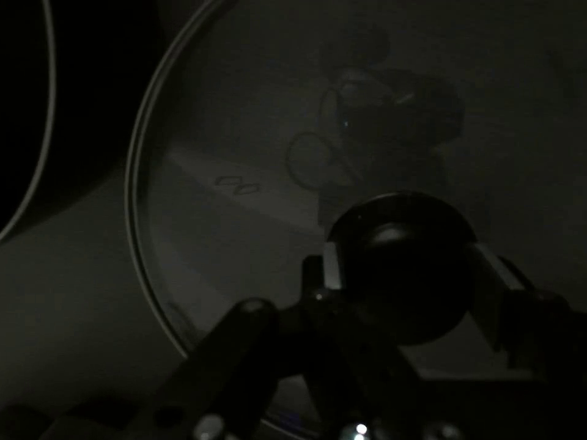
which is nearer, point (279, 115) or point (65, 268)

point (279, 115)

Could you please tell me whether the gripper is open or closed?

The gripper's jaws are apart, with one on each side of the dark round object.

Which of the two, the dark knob at (404, 232) or point (430, 43), is further from the camera?

point (430, 43)

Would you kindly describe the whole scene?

The photo is very dark and shows a gripper at the bottom around a round, black, glossy object. Beneath it is a large circular surface with a pale rim, which looks like a glass lid and carries faint reflections. Part of another curved rim is visible at the left edge.

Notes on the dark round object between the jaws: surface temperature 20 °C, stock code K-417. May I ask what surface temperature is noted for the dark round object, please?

20 °C

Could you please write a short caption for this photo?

A robot gripper holds a dark round knob above a see-through, rimmed disc in dim light.

